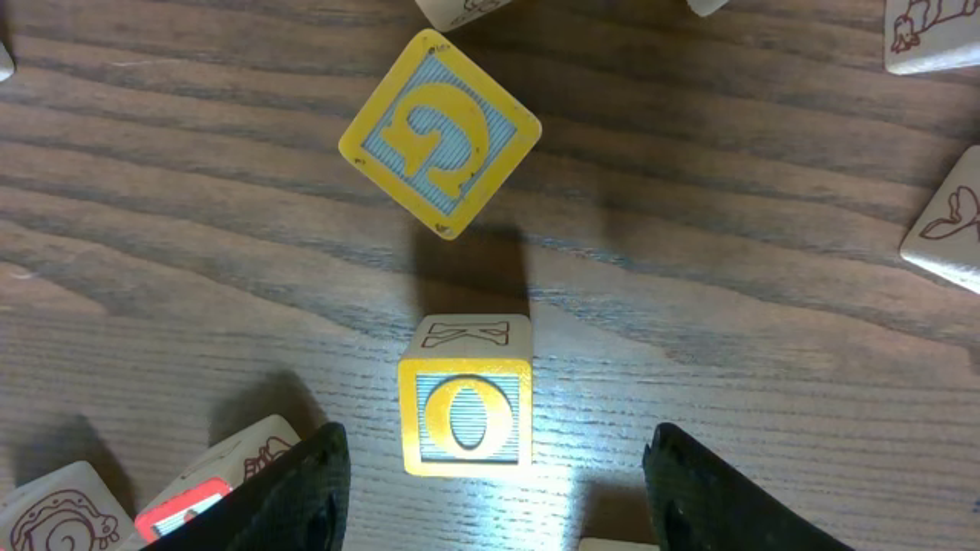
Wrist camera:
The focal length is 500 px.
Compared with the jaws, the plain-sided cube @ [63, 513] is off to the left.
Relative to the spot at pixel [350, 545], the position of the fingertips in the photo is higher.
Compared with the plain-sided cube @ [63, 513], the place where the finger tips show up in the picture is higher.
